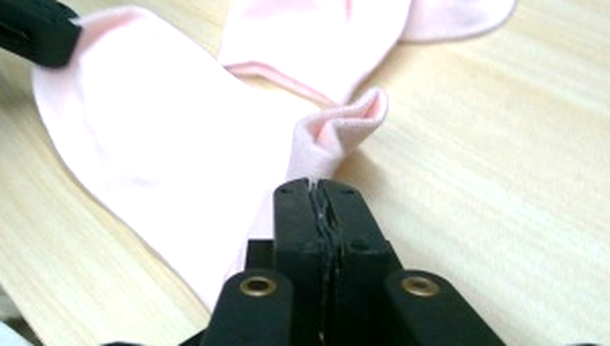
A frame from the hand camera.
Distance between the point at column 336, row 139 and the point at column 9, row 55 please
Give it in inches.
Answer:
Roughly 8 inches.
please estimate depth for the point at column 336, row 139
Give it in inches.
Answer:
Roughly 5 inches.
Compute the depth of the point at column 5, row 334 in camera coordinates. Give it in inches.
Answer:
Roughly 8 inches.
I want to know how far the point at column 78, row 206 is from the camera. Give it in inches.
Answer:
Roughly 7 inches.
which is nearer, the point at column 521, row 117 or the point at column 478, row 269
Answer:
The point at column 478, row 269.
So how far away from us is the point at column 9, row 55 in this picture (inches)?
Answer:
Roughly 9 inches.
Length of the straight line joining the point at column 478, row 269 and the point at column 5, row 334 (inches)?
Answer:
Roughly 9 inches.
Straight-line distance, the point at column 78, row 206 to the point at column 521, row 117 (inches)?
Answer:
Roughly 7 inches.
